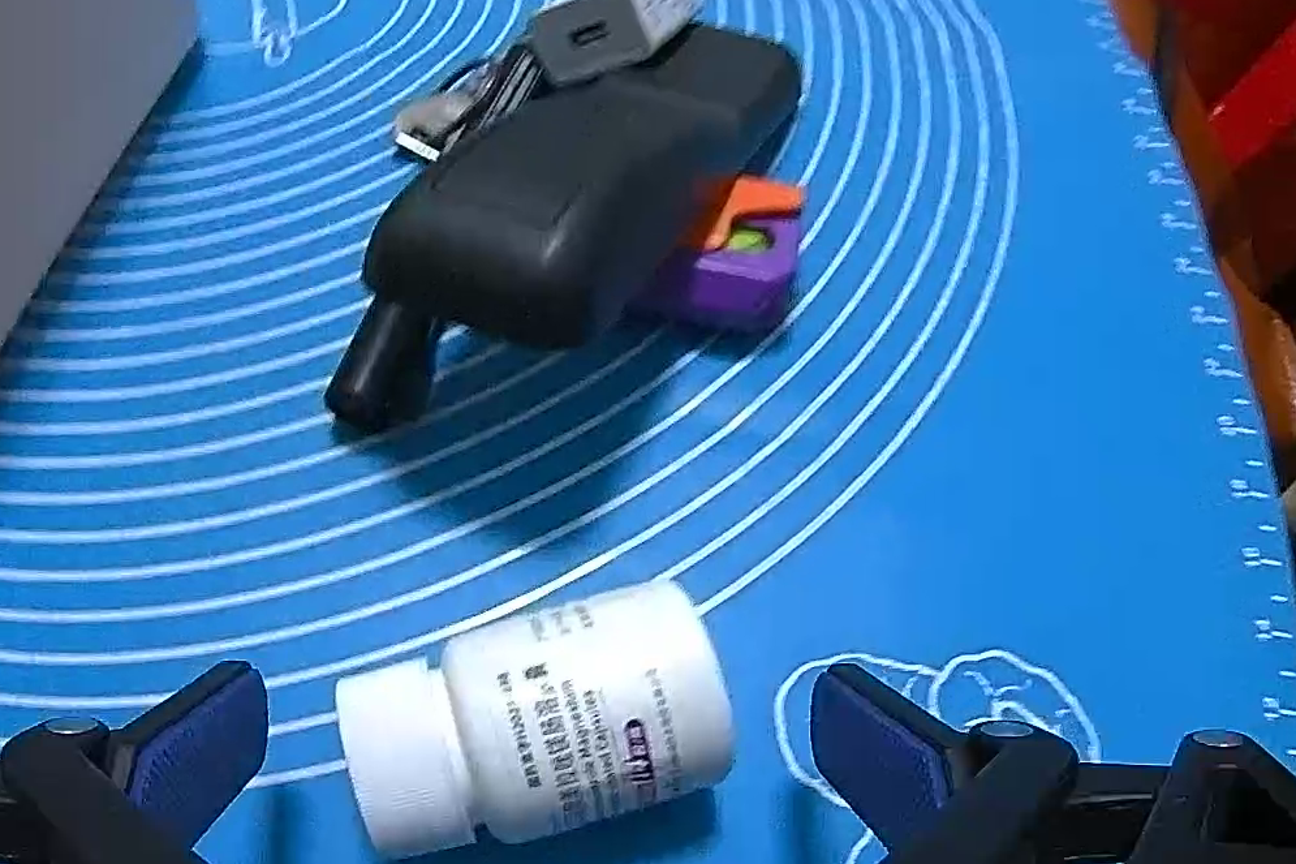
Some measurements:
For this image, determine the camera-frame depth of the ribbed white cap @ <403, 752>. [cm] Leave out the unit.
14.5
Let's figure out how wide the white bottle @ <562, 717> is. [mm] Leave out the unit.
36
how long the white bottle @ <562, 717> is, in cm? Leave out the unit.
6.0
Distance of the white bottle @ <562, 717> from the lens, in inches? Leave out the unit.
5.8
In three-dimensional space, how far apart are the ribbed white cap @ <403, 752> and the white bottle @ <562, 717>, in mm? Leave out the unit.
25
